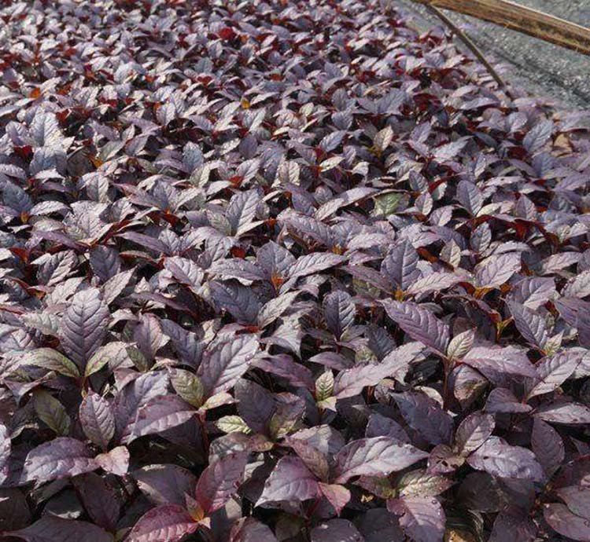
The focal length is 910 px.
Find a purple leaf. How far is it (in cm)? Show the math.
Location: (374, 458)
Endpoints: (334, 464), (425, 452)
Size in pixels = √((425 − 334)² + (464 − 452)²) = 92 px
Actual size ≈ 8.6 cm
Distance = focal length × actual size ÷ size in pixels = 910 × 8.6 ÷ 92 = 85.1 cm
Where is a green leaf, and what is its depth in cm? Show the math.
Location: (52, 361)
Endpoints: (27, 353), (79, 371)
Size in pixels = √((79 − 27)² + (371 − 353)²) = 55 px
Actual size ≈ 5.6 cm
Distance = focal length × actual size ÷ size in pixels = 910 × 5.6 ÷ 55 = 92.7 cm
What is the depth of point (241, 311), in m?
1.02
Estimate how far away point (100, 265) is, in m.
1.10
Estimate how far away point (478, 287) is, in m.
1.08
